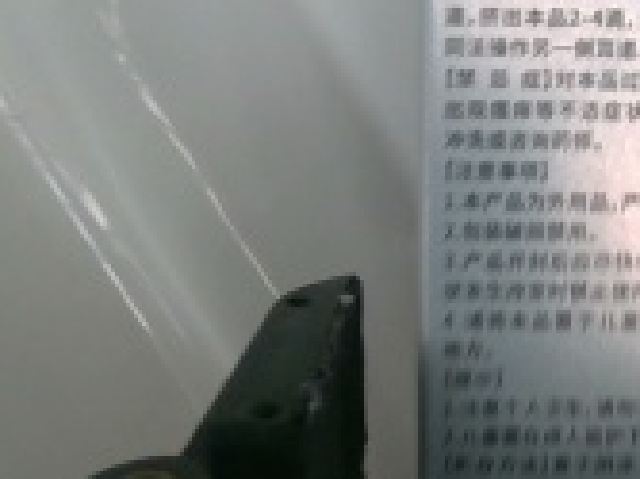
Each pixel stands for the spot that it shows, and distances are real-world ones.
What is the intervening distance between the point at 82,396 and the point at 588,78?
0.142 metres

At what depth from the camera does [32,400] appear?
19.0cm

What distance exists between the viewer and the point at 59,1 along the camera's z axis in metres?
0.183

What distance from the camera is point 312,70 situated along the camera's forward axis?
173 millimetres

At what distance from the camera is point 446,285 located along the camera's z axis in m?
0.080

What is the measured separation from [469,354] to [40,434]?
5.37 inches

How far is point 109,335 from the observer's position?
186 millimetres

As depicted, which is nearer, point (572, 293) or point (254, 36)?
point (572, 293)

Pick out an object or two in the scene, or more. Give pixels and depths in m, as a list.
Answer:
- silvery-white carton [599,120]: 0.078 m

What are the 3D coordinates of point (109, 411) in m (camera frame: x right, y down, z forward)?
(-0.044, 0.037, 0.186)

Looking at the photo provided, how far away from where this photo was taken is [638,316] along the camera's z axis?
0.255ft

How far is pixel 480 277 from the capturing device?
0.261 feet

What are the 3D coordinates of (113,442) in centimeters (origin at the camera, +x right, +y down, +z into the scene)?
(-4.4, 4.4, 18.7)

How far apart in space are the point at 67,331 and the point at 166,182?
0.128ft

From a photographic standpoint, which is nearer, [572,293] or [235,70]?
[572,293]

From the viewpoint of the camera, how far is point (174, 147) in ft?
0.591

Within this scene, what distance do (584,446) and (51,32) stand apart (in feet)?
0.479
